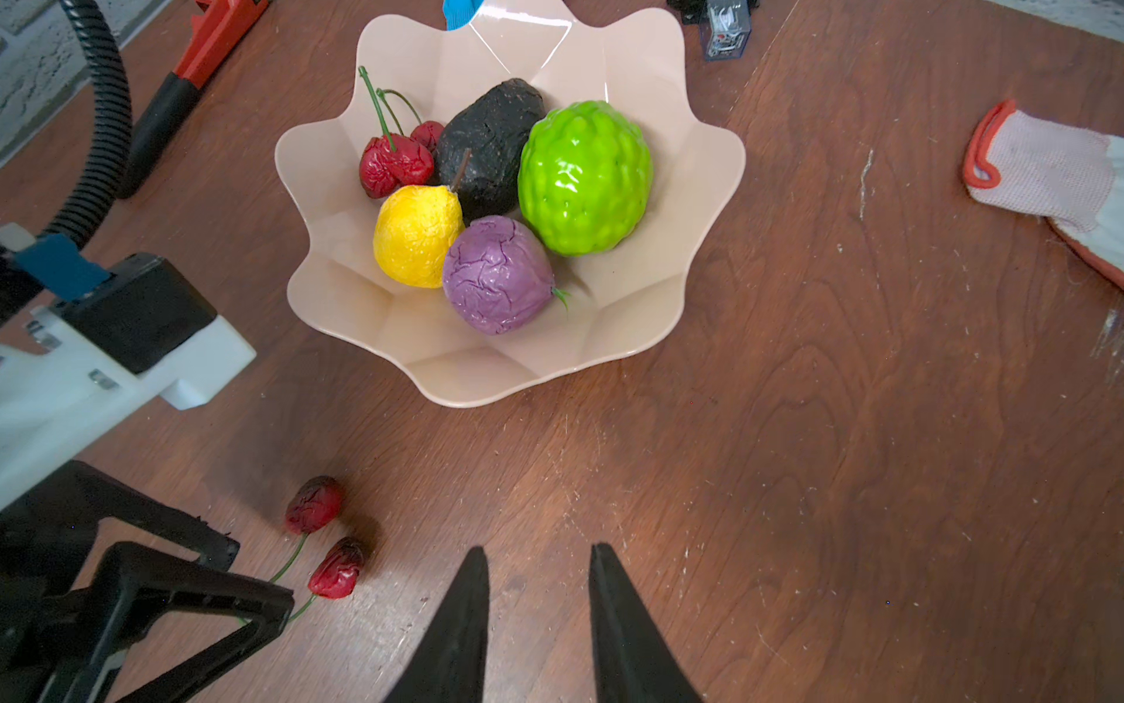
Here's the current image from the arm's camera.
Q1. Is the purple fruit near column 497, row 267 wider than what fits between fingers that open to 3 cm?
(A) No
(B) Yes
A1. B

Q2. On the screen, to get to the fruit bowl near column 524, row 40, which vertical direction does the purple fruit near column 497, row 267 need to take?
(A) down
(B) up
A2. B

